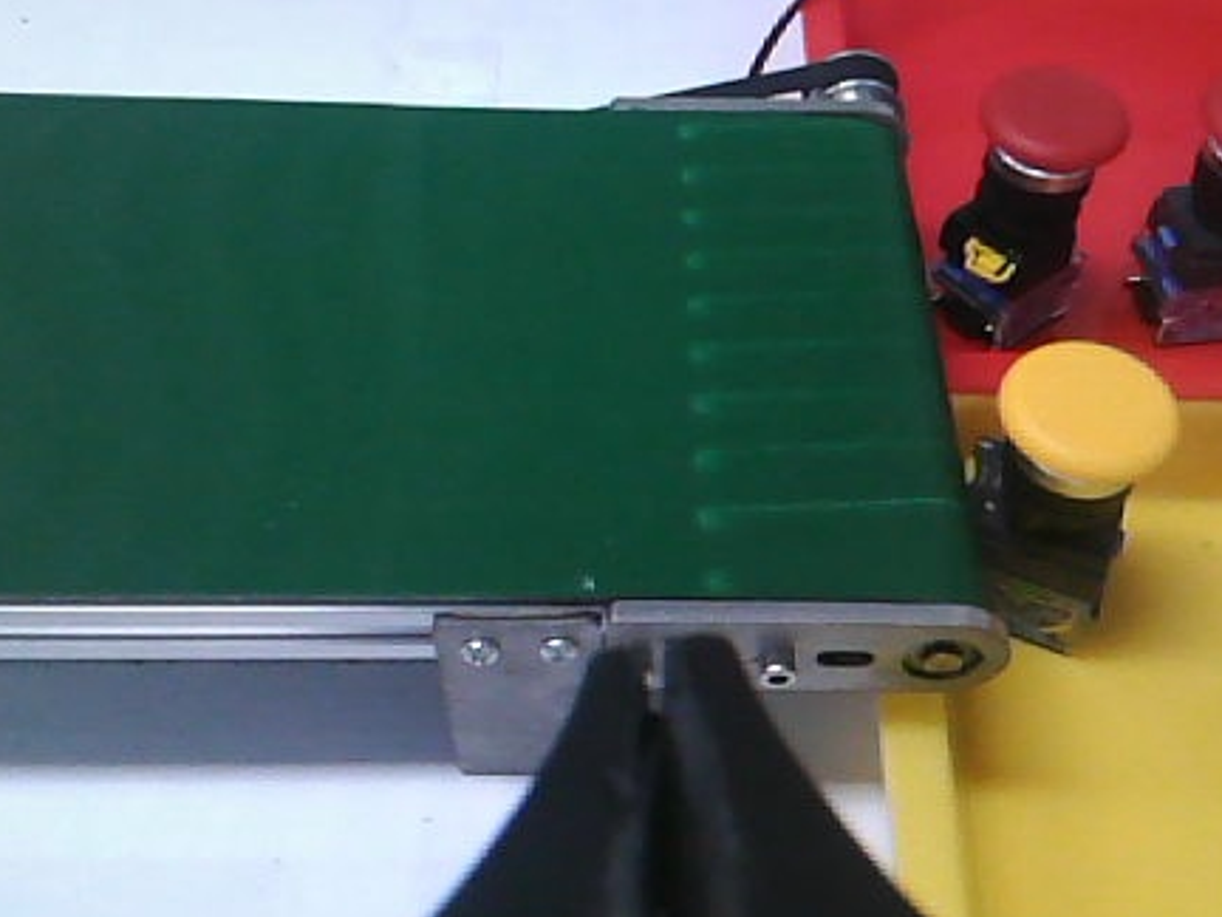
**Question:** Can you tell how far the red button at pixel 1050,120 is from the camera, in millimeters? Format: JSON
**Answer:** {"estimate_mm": 355}

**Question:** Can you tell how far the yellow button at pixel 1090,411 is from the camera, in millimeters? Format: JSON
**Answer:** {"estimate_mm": 296}

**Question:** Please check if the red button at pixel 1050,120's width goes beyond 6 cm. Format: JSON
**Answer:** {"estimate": false}

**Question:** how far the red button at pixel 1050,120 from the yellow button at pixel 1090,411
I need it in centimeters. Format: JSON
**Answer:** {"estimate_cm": 9.4}

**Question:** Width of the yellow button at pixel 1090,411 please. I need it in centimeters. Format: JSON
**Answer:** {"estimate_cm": 3.5}

